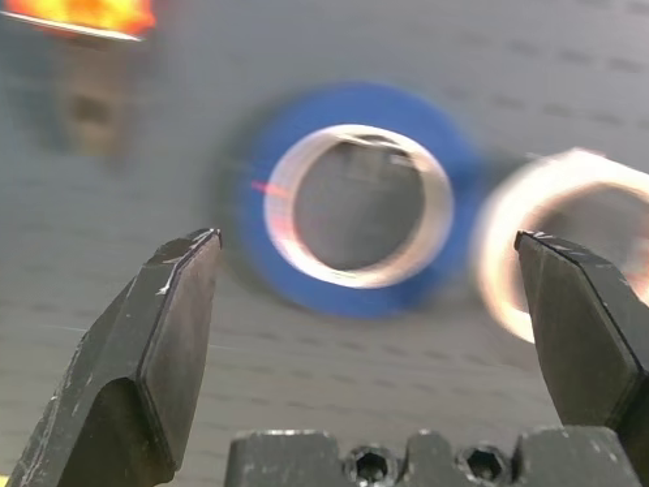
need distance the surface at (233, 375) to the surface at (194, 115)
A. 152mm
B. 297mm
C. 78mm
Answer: A
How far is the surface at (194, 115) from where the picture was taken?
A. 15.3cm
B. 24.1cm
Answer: B
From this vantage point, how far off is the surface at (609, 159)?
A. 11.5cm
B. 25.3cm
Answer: B
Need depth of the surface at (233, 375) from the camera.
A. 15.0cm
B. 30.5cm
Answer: B
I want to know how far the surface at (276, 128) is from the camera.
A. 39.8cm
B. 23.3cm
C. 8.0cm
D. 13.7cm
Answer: B
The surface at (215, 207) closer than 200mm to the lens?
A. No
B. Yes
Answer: A
